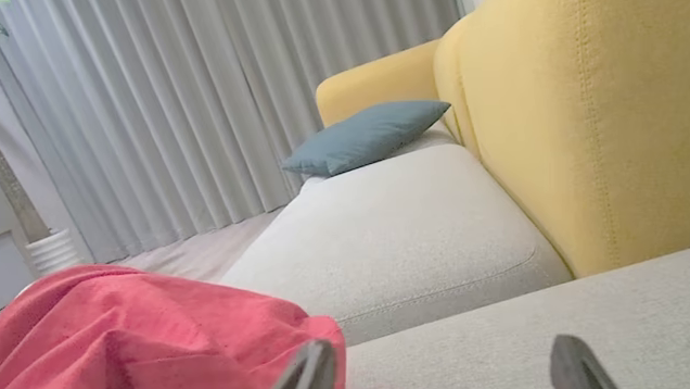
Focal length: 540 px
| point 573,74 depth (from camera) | 20.5 inches |
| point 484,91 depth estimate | 44.5 inches |
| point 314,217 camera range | 42.7 inches |
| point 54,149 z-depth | 160.4 inches |
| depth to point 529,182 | 30.7 inches |
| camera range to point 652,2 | 18.6 inches |
